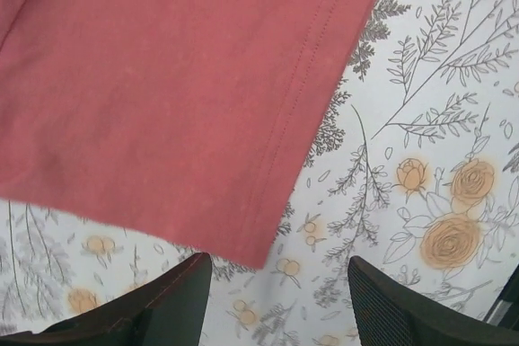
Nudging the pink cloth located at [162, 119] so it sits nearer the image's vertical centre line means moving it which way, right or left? Right
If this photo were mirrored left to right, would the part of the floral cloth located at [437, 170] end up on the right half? No
